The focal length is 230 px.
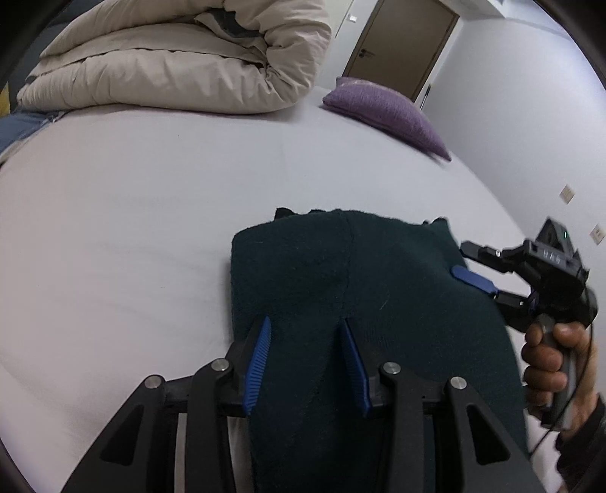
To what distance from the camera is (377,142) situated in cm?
47.2

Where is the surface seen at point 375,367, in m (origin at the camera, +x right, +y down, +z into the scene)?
(0.027, 0.039, 0.078)

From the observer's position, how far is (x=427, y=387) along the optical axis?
0.216 ft

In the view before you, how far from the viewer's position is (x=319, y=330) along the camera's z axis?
121 millimetres

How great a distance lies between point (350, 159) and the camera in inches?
13.31

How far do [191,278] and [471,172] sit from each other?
1151 mm

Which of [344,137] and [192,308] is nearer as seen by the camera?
[192,308]

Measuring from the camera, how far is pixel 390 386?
2.67 inches

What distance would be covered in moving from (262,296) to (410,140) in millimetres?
695

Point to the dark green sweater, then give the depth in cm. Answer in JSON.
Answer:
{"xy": [364, 288], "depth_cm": 14.1}

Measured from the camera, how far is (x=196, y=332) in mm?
120

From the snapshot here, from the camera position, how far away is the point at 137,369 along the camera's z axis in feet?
0.30

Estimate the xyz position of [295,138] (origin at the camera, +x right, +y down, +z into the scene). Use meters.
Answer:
(-0.013, -0.197, 0.331)

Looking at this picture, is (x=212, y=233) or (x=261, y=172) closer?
(x=212, y=233)

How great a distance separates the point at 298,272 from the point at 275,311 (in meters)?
0.03

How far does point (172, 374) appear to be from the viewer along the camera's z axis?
100 millimetres

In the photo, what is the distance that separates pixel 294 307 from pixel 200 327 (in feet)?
0.19

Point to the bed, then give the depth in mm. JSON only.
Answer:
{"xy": [133, 212], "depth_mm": 153}

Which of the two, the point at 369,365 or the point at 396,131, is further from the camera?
the point at 396,131
